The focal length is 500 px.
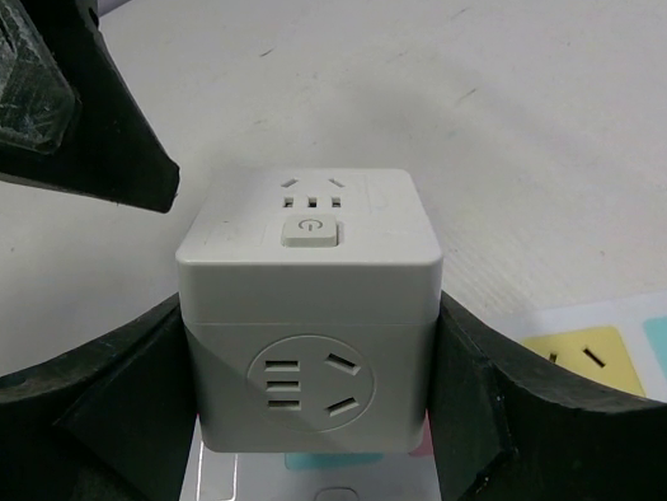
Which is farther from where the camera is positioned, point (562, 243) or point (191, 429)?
point (562, 243)

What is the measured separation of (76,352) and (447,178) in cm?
20.6

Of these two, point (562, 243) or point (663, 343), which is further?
point (562, 243)

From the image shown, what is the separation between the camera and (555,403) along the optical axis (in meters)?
0.063

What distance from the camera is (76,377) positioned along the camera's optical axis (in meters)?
0.079

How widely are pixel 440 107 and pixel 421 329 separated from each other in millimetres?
212

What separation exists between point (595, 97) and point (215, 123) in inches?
9.30

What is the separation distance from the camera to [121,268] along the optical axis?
0.945ft

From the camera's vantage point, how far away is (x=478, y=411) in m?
0.086

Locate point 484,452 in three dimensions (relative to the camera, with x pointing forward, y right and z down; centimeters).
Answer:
(8.3, 2.5, 3.3)

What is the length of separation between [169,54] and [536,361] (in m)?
0.417

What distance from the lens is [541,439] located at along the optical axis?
0.060 metres

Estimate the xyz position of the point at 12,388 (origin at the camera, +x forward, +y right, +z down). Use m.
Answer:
(0.073, -0.047, 0.020)

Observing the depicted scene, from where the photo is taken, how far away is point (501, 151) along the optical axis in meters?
0.261

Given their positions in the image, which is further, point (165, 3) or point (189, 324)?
point (165, 3)

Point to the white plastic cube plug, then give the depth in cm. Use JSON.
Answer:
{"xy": [309, 248], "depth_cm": 10.9}

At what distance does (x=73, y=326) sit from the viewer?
27.4 centimetres

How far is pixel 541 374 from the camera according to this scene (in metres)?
0.082
